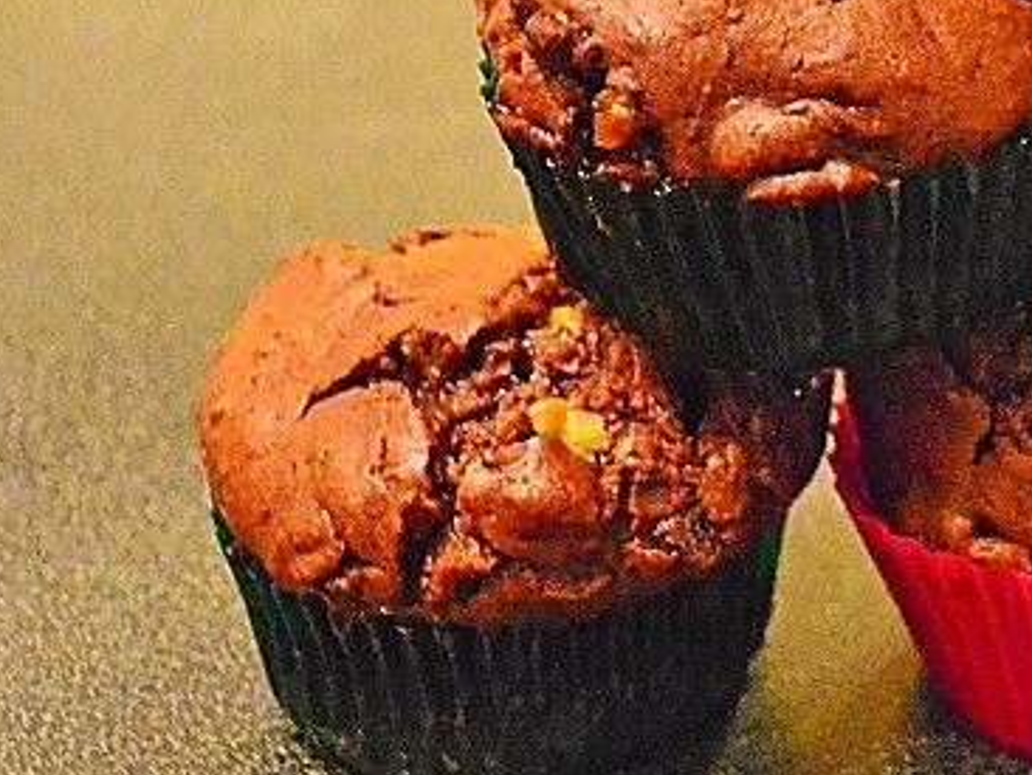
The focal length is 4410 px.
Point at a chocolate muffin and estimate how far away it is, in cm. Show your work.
Location: (489, 511)
Endpoints: (218, 353), (742, 674)
Size in the image = sqrt((742 - 218)^2 + (674 - 353)^2) = 615 px
Real size: about 7.0 cm
Distance from the camera = focal length * real size / size in the image = 4410 * 7.0 / 615 = 50.2 cm
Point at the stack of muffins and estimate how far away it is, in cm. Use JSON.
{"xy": [946, 215], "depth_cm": 48.5}
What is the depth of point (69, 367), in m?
0.608
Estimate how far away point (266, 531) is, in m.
0.496
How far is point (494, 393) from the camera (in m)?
0.496
